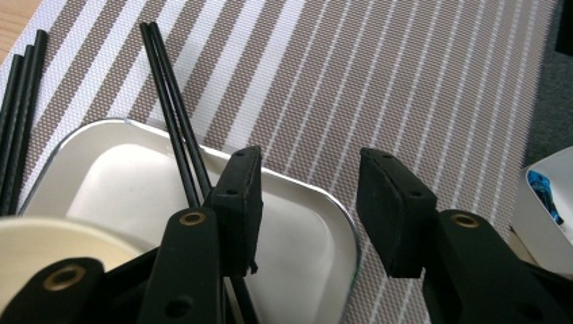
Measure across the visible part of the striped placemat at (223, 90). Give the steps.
Physical size ≈ 28.0 cm
Edge pixels: (44, 75), (528, 118)
Apparent size = √((528 - 44)² + (118 - 75)²) = 486 px
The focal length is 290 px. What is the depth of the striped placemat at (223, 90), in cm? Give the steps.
Depth = focal length × physical size / apparent size = 290 × 28.0 / 486 = 16.7 cm
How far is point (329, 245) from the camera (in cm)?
14.6
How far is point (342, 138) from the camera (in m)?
0.159
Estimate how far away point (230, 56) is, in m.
0.170
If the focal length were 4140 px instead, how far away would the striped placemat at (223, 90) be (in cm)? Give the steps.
Depth = focal length × physical size / apparent size = 4140 × 28.0 / 486 = 238.5 cm
